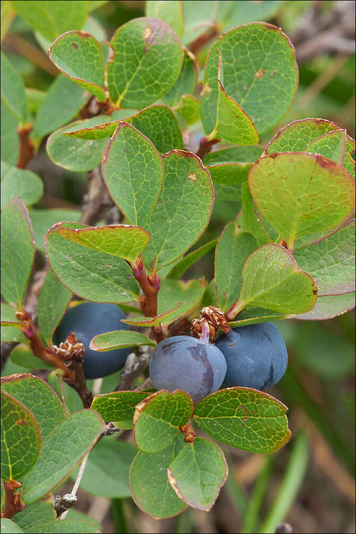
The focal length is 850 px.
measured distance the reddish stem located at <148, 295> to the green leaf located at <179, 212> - 0.9cm
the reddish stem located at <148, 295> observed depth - 8.7cm
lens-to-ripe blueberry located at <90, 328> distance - 9.6cm
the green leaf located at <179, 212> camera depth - 8.6cm
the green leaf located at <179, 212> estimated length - 1.3cm
